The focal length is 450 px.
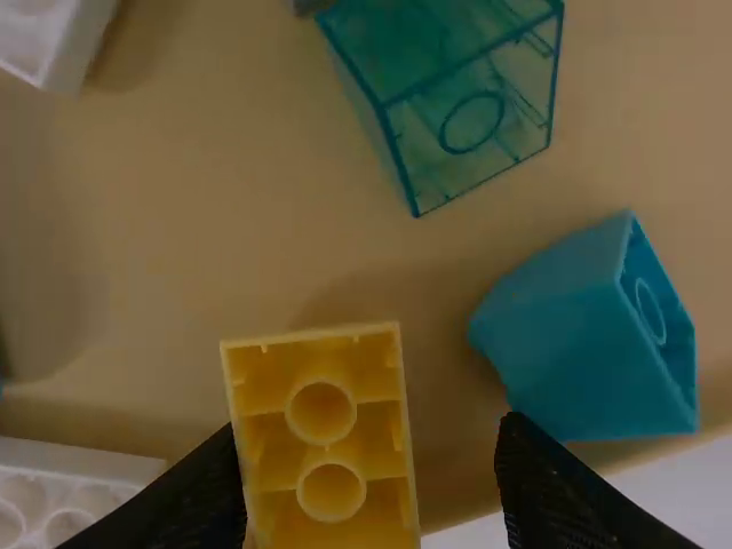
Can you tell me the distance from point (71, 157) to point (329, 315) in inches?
2.57

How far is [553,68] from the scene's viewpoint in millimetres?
77

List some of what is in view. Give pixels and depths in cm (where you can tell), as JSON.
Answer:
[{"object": "blue sloped block", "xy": [572, 332], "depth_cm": 7.8}, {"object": "yellow block", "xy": [321, 413], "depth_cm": 8.2}, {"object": "clear teal block", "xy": [463, 96]}]

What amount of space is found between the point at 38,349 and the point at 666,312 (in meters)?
0.138

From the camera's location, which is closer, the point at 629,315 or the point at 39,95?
the point at 629,315

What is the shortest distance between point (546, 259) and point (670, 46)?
52 mm

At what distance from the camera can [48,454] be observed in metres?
0.100

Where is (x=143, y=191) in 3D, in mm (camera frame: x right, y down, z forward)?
(-51, -19, 97)

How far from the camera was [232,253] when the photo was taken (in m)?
0.099

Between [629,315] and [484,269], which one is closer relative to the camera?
[629,315]

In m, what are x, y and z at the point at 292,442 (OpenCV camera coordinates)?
(-0.016, 0.031, 0.084)

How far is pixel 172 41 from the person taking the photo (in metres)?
0.092

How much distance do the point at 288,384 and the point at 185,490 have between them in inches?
0.98

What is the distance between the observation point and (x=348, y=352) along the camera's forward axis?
0.084 metres

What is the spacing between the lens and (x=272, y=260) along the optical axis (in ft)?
0.328

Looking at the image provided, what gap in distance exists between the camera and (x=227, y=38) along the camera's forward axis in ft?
0.302

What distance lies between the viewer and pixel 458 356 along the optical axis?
0.344ft

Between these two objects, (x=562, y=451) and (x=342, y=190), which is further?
(x=342, y=190)
